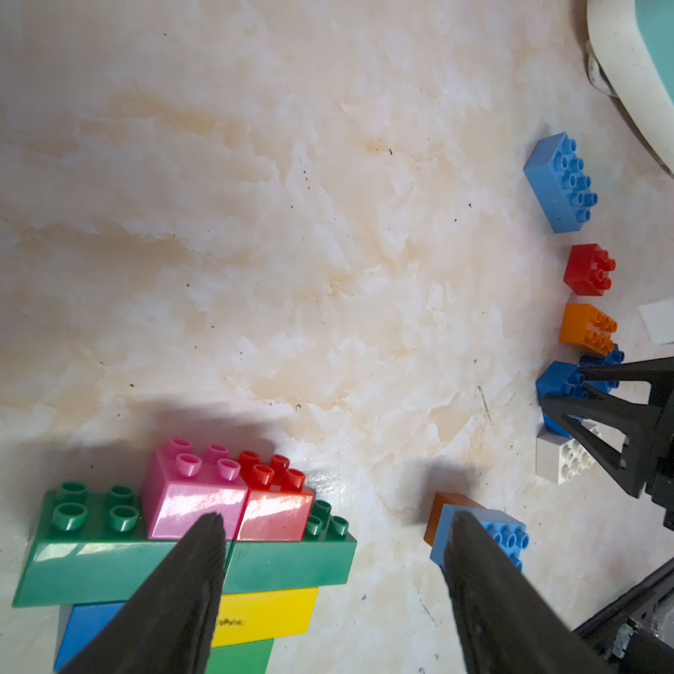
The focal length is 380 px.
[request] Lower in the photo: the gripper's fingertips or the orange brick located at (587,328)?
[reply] the gripper's fingertips
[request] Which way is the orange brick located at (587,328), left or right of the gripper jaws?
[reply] right
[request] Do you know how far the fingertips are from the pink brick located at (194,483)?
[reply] 0.062 m
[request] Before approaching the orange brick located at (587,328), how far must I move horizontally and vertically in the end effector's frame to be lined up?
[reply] right: 0.212 m, then down: 0.056 m
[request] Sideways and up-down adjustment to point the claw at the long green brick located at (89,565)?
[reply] left: 0.076 m, then down: 0.029 m
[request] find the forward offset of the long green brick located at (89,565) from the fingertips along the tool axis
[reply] 0.011 m
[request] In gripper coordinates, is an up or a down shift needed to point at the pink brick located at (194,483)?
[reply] down
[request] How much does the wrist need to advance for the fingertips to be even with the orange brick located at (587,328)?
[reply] 0.213 m
